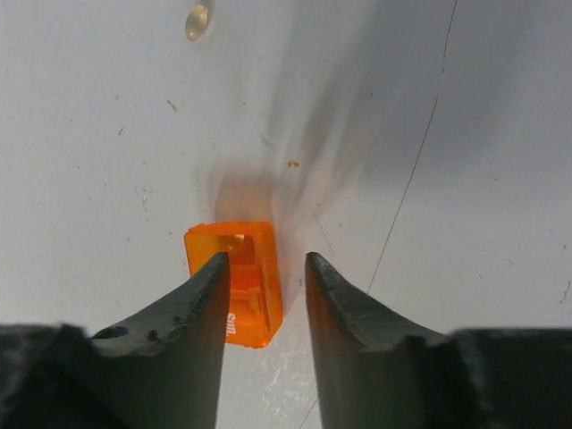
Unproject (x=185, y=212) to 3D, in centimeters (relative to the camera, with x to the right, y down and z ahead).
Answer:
(-5.4, -0.1, 20.3)

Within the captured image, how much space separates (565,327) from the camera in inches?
5.96

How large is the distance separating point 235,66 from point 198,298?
119 millimetres

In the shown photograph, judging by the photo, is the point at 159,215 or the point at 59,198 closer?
the point at 159,215

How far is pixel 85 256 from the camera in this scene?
23.9cm

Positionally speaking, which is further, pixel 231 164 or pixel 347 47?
pixel 231 164

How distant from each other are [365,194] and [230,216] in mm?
68

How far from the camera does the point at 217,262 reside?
0.128 meters

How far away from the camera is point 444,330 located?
16.8cm

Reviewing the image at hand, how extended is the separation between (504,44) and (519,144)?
0.036 meters

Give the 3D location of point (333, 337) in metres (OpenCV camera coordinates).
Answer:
(0.010, 0.027, 0.085)

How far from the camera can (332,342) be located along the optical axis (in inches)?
3.42

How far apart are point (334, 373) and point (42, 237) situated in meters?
0.242

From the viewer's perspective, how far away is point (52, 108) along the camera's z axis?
8.67 inches

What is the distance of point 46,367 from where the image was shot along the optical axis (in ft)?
0.108

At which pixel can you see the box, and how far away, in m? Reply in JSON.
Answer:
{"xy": [244, 242], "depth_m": 0.171}

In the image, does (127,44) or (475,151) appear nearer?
(475,151)

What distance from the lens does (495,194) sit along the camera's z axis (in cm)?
14.9
